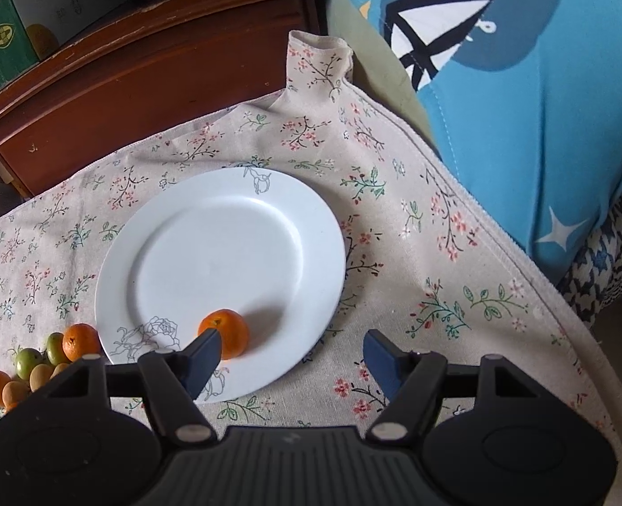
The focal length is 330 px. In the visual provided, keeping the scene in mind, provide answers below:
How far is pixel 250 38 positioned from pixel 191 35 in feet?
0.205

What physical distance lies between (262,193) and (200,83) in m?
0.169

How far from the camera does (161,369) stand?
81 millimetres

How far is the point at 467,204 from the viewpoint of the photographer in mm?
152

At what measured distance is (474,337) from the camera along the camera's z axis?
0.188 meters

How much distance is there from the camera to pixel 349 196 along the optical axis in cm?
27.6

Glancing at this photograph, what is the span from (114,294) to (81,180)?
197 mm

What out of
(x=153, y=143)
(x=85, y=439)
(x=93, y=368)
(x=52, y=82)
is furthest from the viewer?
(x=153, y=143)

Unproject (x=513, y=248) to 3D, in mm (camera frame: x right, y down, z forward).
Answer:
(94, -2, 134)

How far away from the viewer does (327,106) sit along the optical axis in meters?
0.328

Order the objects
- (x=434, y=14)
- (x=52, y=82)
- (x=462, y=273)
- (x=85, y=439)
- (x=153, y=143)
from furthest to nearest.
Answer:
1. (x=153, y=143)
2. (x=52, y=82)
3. (x=462, y=273)
4. (x=434, y=14)
5. (x=85, y=439)

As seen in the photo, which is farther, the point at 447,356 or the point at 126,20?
the point at 126,20

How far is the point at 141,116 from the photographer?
333mm

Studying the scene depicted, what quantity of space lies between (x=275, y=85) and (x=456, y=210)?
27.9 cm

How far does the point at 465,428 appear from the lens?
56 mm

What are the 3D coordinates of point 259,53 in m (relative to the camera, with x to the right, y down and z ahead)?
(-0.052, -0.217, 0.312)

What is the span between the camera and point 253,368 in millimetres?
192

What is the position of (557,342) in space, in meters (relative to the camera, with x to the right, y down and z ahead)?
(0.117, 0.041, 0.121)

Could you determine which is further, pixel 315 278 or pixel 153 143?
pixel 153 143

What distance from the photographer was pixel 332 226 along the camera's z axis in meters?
0.244

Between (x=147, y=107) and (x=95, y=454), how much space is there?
381 millimetres

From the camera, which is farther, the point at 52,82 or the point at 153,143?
the point at 153,143

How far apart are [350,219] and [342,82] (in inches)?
4.28
